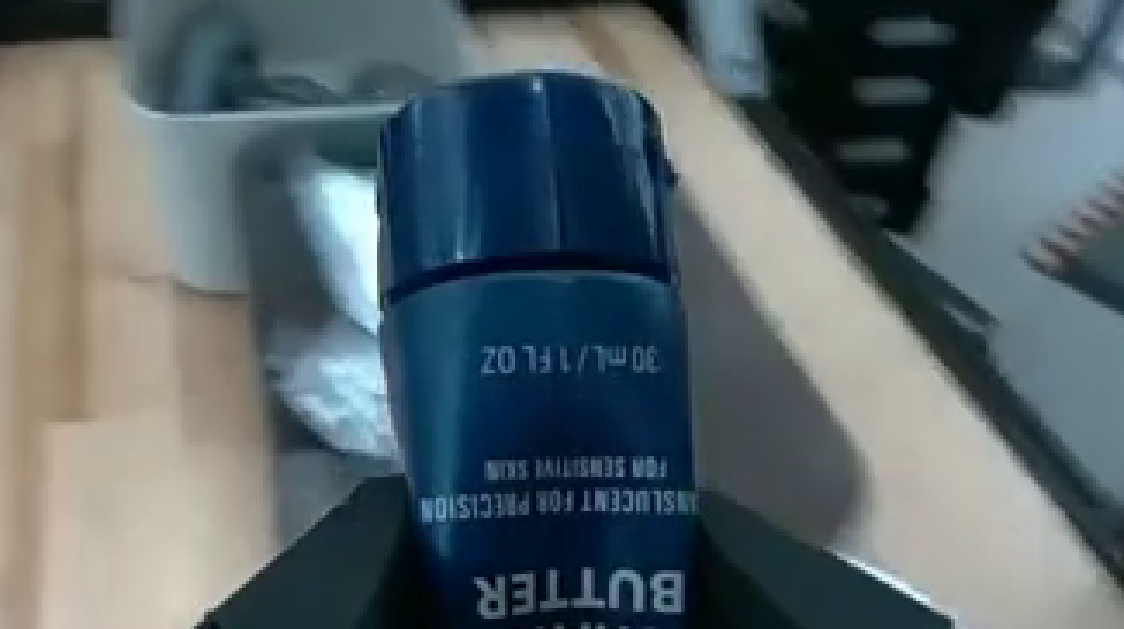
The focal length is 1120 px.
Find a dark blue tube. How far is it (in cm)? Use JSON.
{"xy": [527, 271], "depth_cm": 9.4}
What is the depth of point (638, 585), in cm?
8.8
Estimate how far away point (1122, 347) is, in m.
1.694
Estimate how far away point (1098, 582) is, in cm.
34.2
